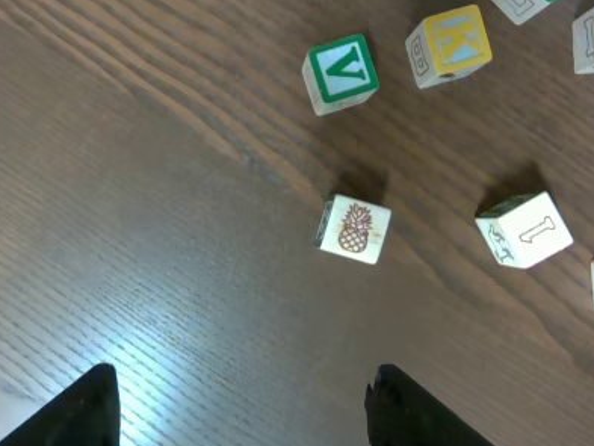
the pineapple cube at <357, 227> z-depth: 257 mm
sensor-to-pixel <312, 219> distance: 286 mm
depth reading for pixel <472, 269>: 295 mm
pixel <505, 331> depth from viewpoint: 297 mm
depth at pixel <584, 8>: 300 mm
